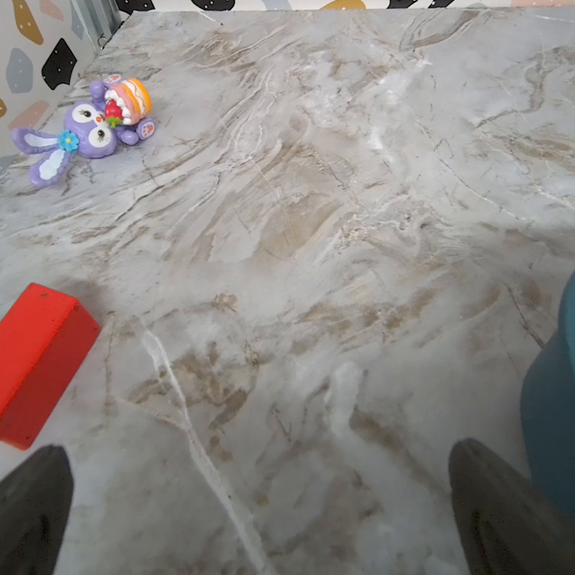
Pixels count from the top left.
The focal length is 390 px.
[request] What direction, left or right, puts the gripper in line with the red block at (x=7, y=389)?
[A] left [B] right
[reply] A
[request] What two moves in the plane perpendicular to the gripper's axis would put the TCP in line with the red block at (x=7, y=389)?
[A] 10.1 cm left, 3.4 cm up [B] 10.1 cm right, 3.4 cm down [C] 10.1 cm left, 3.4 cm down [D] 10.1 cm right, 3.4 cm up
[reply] C
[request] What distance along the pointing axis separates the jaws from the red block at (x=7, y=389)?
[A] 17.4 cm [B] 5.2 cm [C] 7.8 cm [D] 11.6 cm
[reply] B
